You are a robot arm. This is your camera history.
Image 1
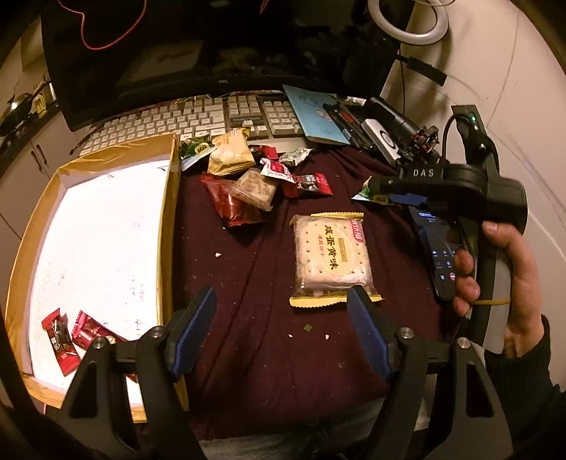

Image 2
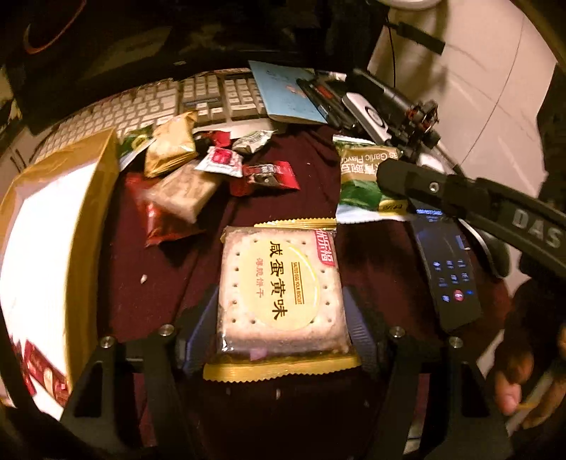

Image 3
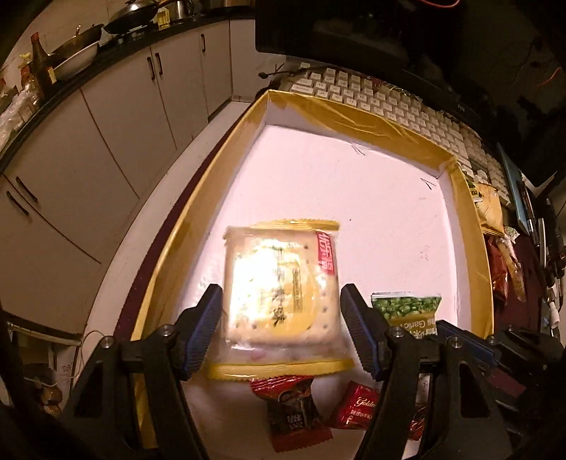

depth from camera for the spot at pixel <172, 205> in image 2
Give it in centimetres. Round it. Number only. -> 12
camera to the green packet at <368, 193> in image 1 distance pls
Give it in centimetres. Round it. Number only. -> 25
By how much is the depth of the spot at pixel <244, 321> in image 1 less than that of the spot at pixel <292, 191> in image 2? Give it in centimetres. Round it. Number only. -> 3
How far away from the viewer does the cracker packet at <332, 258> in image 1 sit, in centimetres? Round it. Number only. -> 19
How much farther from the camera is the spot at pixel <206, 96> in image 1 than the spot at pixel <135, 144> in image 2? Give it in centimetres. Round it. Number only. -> 16
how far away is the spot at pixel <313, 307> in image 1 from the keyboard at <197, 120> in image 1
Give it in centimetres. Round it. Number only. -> 32
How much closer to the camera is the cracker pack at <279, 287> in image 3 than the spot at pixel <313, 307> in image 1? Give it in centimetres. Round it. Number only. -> 6
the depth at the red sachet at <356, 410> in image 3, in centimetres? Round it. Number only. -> 9
